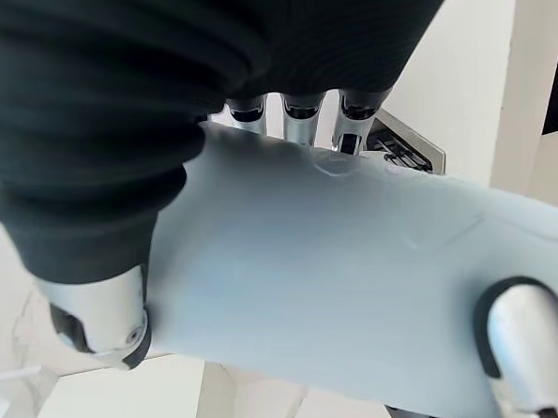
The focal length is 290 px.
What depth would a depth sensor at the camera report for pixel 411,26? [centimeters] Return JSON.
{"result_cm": 6.9}
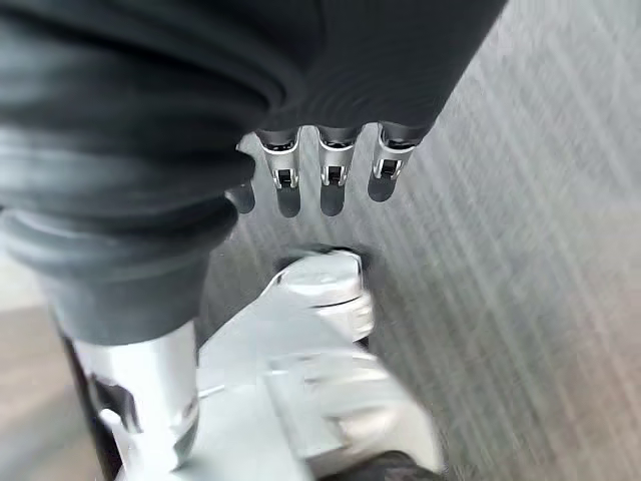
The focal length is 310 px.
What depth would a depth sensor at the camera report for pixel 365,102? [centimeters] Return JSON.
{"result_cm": 8.3}
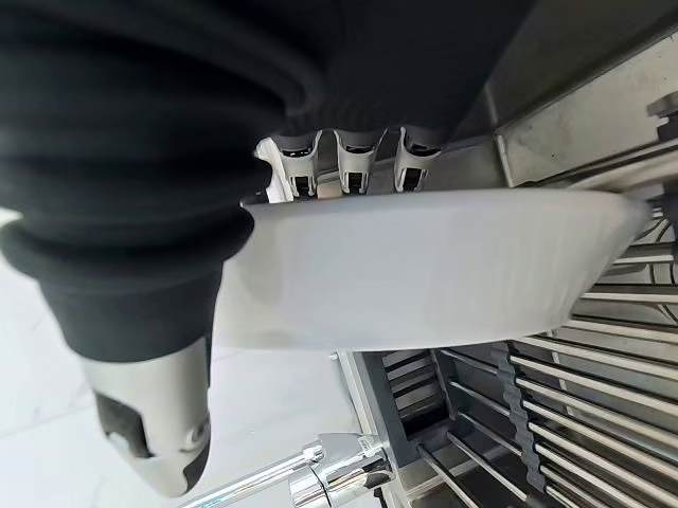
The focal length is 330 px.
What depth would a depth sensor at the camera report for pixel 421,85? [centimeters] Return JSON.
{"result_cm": 7.5}
